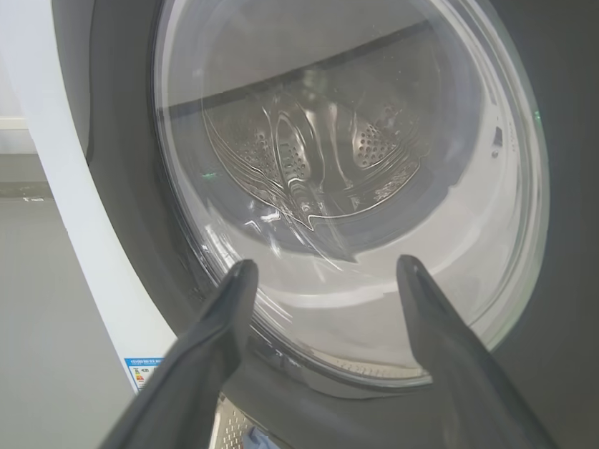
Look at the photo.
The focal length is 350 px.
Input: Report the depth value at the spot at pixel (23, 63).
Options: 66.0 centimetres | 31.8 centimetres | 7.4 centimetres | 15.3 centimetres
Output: 31.8 centimetres
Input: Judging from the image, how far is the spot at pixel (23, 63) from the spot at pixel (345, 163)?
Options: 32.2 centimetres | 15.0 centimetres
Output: 32.2 centimetres
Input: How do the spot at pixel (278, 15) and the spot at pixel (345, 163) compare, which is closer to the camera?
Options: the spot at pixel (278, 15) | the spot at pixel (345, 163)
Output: the spot at pixel (278, 15)
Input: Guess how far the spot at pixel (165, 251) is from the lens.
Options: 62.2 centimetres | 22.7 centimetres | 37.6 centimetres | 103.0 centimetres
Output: 37.6 centimetres
